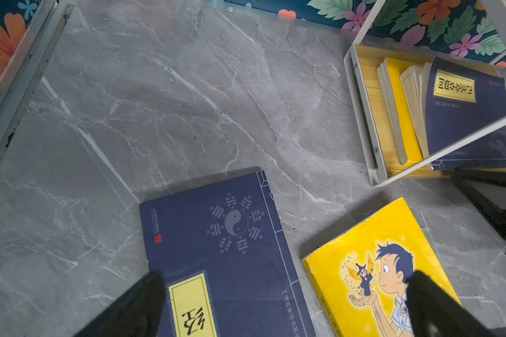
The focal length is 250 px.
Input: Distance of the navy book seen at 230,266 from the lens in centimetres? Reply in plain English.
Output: Close to 24.0 cm.
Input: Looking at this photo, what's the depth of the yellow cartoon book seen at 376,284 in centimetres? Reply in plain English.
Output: Depth: 27.0 cm.
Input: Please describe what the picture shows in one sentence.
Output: The picture shows a dark blue book and a yellow illustrated book lying on a grey marble-patterned surface, with more books in a container at the upper right and colourful floral patterns along the top edge.
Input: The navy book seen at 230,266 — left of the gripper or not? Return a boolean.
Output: true
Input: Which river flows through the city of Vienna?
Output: The Danube flows through Vienna.
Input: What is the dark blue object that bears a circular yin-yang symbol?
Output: It is a book.
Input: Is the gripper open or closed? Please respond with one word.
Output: Open
